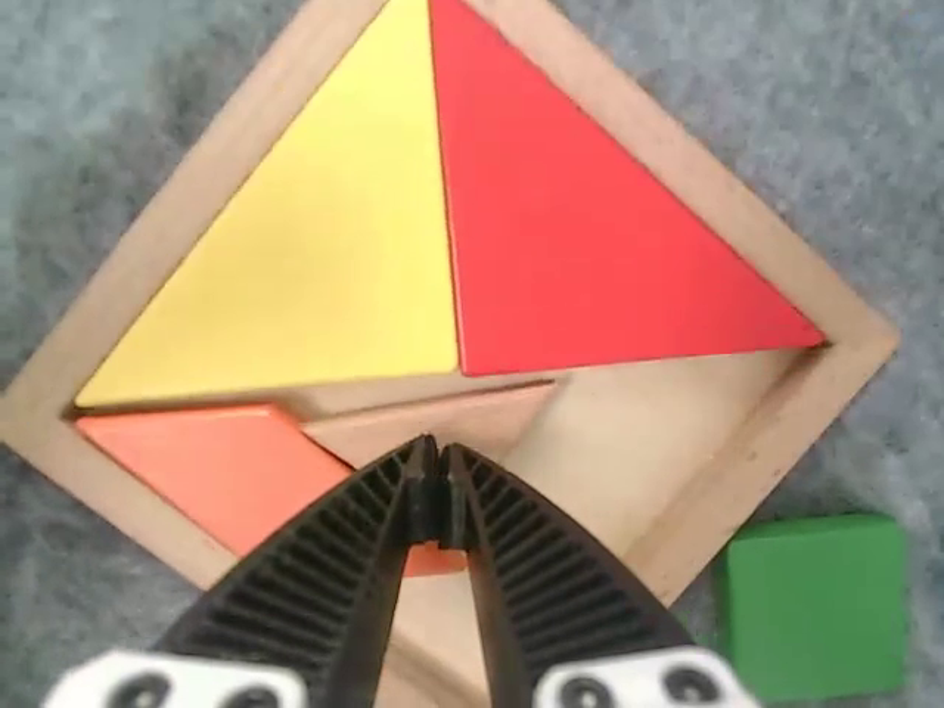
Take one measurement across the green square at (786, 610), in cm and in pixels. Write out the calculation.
Real span ≈ 3.8 cm
Endpoints: (721, 615), (904, 601)
Span in pixels = √((904 - 721)² + (615 - 601)²) = 184 px
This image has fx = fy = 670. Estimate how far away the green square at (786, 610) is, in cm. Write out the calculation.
Distance = focal length × real span / span in pixels = 670 × 3.8 / 184 = 13.8 cm
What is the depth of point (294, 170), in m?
0.123
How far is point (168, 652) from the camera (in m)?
0.077
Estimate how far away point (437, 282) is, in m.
0.125
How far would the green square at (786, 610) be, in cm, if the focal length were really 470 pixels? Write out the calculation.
Distance = focal length × real span / span in pixels = 470 × 3.8 / 184 = 9.7 cm
